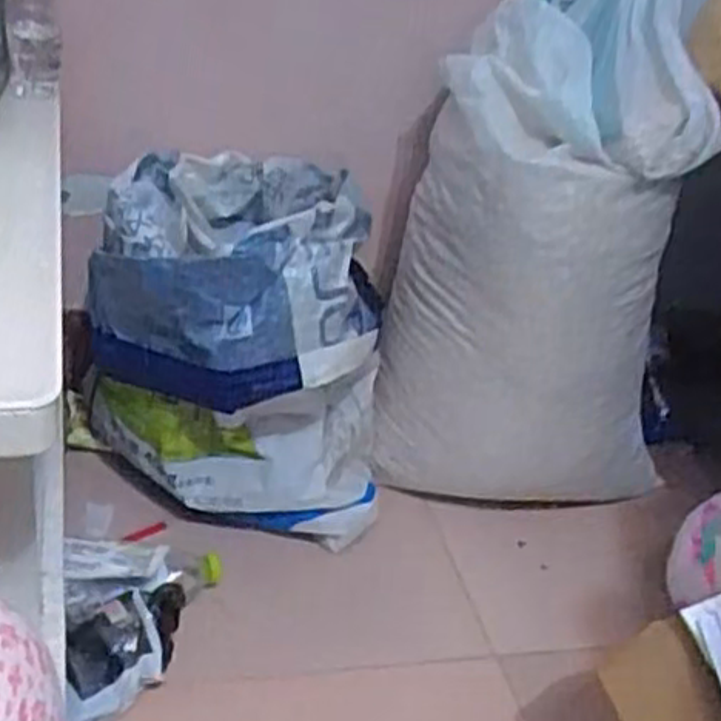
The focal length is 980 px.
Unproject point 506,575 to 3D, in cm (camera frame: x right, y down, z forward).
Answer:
(17.1, 25.4, 116.7)

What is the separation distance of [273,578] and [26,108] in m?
0.584

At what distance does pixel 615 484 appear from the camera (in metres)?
1.273

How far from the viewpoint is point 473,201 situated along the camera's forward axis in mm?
1036

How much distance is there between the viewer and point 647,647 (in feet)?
2.735

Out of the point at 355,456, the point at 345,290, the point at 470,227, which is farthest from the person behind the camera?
the point at 355,456

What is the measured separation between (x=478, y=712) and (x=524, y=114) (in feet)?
2.037

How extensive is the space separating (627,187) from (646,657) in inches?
17.74

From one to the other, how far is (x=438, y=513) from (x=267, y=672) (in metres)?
0.319

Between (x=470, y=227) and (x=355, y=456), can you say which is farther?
(x=355, y=456)

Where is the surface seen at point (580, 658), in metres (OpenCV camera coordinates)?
(0.238, 0.324, 1.073)

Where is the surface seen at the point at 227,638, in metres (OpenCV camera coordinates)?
(-0.141, 0.295, 1.026)

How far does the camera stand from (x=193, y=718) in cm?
93.5

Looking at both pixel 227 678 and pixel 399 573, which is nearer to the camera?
pixel 227 678

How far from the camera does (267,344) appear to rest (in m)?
0.951

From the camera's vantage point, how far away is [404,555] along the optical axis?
3.838ft

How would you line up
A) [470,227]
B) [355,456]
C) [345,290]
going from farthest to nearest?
[355,456], [470,227], [345,290]

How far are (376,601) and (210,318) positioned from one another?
39.3 centimetres

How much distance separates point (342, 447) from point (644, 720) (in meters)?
0.490

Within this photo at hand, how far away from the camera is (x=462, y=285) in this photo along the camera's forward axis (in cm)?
111.7

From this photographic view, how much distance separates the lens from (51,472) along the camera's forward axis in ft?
2.974

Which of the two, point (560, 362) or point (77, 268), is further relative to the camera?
point (77, 268)

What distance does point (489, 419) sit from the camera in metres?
1.126
